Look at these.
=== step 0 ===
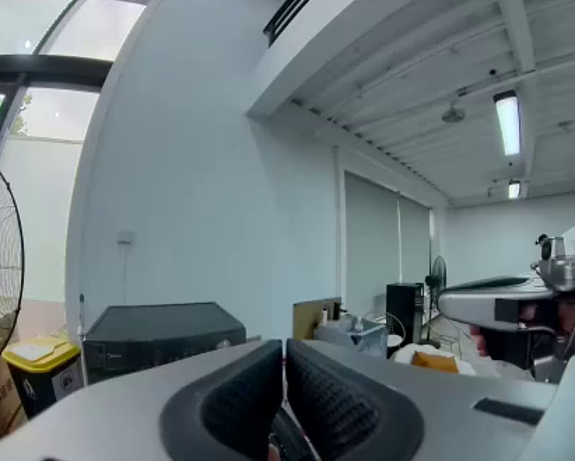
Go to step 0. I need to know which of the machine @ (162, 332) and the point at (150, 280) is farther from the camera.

point at (150, 280)

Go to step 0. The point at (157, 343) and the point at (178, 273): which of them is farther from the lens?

point at (178, 273)

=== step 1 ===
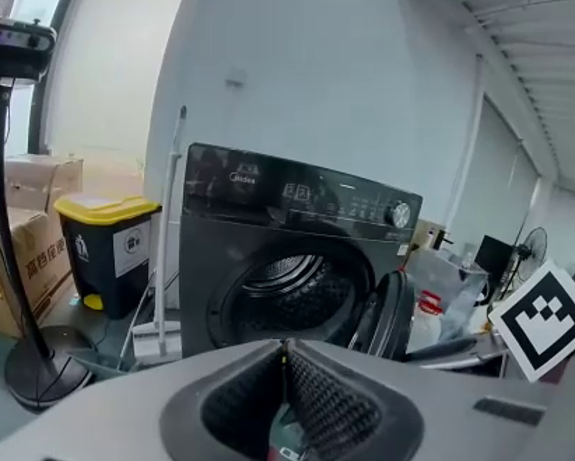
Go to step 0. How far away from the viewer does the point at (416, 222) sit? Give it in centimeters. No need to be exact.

418

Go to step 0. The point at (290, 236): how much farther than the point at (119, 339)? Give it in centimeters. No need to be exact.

145

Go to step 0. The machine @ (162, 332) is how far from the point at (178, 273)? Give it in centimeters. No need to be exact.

79

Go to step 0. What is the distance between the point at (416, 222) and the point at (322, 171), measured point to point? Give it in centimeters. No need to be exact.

302

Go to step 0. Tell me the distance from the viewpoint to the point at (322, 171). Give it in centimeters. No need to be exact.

238

